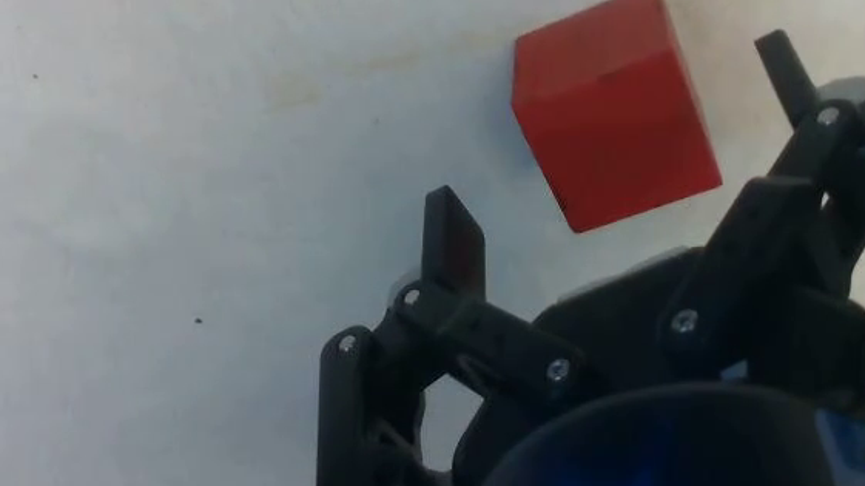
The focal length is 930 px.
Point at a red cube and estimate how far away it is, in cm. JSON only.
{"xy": [608, 114], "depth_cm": 26.3}
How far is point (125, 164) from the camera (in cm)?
34.0
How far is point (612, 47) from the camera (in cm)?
26.6
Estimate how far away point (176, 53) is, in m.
0.314
